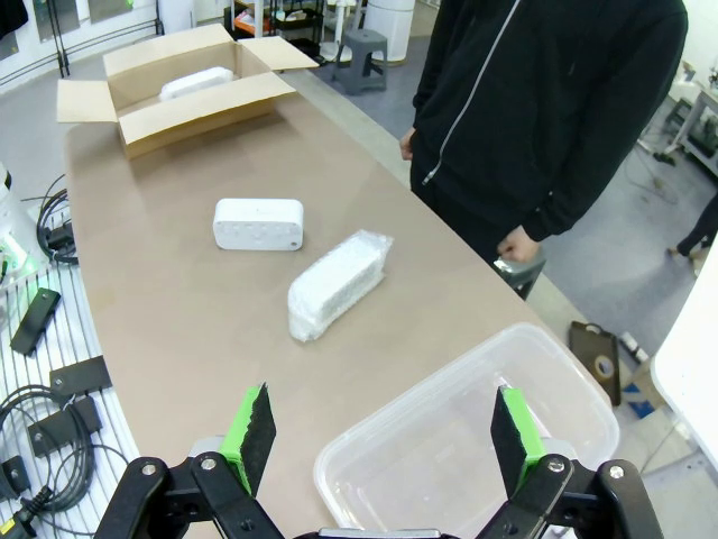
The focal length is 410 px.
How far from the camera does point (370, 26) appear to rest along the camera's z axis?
9.549 feet

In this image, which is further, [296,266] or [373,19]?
[373,19]

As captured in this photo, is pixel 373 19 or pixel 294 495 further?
pixel 373 19

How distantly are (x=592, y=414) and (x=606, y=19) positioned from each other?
58.2 centimetres

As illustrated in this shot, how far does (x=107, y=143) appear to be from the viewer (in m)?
0.767

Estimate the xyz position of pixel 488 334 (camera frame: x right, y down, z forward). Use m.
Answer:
(0.194, 0.084, 0.587)

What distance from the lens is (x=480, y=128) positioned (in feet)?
2.299

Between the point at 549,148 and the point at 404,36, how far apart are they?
284.1cm

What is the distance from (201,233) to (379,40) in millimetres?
2436

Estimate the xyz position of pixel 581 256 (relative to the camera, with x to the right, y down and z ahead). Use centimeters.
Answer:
(125.7, -12.1, 206.8)

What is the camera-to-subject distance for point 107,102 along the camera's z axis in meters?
0.683

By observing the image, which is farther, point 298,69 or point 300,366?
point 298,69

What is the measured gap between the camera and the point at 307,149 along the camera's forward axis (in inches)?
31.65

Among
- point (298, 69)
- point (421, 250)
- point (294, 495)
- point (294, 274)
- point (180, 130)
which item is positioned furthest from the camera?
point (298, 69)

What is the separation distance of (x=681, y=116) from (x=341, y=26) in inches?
155.74

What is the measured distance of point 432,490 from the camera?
1.450 ft

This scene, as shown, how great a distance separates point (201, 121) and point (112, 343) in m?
0.510

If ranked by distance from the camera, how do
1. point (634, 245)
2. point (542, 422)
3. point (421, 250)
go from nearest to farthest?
1. point (542, 422)
2. point (421, 250)
3. point (634, 245)

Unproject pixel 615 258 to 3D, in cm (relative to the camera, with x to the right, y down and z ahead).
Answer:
(153.1, -11.4, 210.4)

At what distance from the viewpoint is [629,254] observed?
215.8 cm

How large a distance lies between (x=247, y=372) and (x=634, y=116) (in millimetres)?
712

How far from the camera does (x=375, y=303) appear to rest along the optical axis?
0.598 m

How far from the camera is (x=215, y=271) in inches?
23.55
